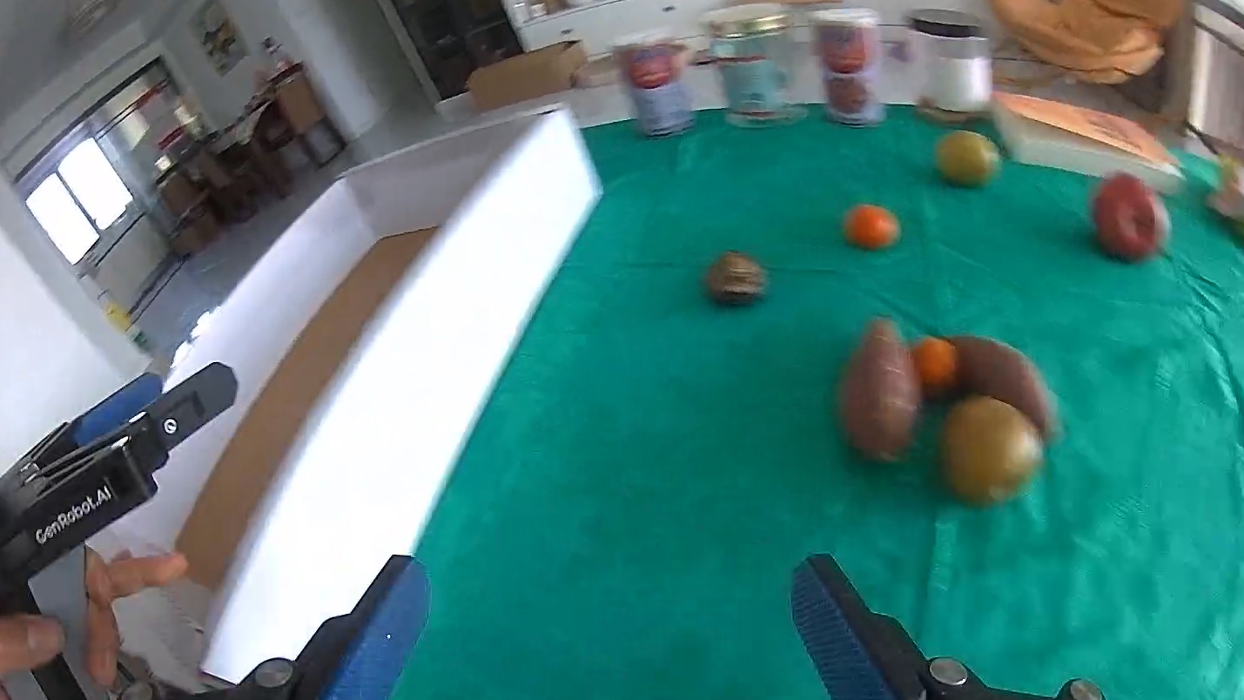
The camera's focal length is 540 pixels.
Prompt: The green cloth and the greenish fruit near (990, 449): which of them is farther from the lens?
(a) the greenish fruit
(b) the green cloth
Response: (b) the green cloth

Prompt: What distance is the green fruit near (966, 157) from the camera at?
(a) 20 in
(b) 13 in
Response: (b) 13 in

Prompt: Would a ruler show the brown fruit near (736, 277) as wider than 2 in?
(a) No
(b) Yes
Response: (a) No

